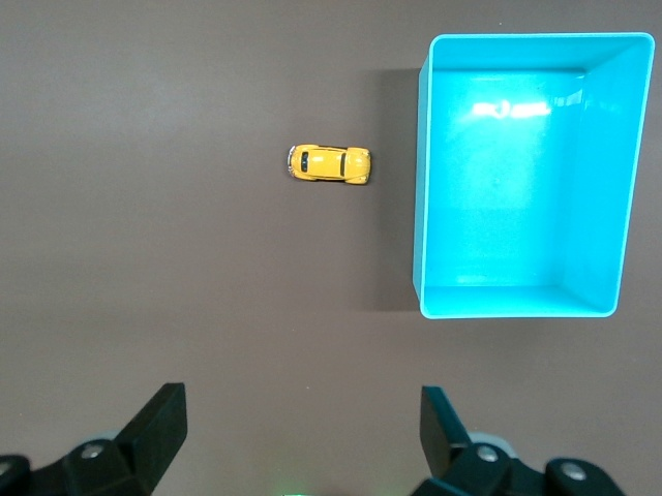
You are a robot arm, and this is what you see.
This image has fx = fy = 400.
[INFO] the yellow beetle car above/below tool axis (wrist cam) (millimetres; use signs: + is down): -133
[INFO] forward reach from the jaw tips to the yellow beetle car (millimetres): 405
